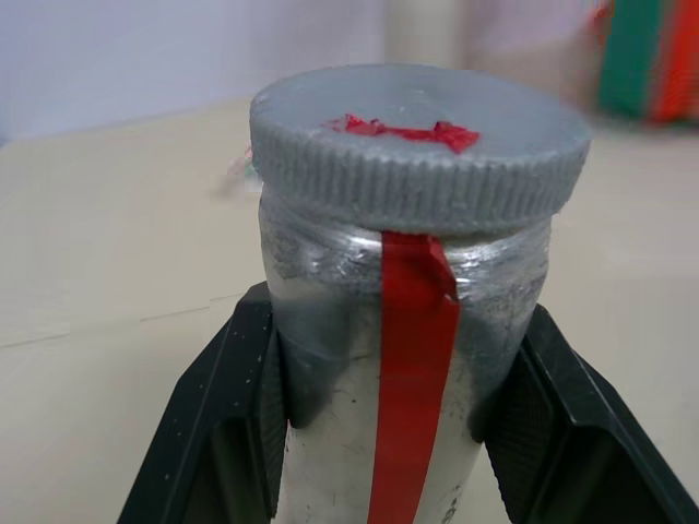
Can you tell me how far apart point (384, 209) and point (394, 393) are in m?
0.027

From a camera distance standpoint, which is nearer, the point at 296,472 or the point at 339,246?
the point at 339,246

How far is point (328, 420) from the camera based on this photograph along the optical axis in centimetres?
6.8

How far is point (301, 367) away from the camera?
66mm

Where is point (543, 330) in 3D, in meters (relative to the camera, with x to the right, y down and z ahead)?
(0.031, 0.011, 0.068)

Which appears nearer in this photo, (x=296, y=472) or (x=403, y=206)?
(x=403, y=206)

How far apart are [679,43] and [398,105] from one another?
14.67 inches

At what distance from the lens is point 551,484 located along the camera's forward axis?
0.202 ft

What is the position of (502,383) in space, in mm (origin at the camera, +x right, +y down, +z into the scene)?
(24, 19, 68)

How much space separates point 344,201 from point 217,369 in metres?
0.032

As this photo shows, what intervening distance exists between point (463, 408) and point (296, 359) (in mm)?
27

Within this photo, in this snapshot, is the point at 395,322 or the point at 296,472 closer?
the point at 395,322

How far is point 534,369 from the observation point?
0.063 meters

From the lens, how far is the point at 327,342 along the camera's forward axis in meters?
0.061

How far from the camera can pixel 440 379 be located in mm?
61

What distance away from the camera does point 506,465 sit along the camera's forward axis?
6.9 centimetres

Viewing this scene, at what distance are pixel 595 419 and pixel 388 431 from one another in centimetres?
2.9

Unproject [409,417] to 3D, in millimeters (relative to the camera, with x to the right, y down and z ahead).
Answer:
(9, 23, 64)

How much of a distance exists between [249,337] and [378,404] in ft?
0.073

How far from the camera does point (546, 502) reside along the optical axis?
2.46 inches

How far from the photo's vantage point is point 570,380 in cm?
6.1
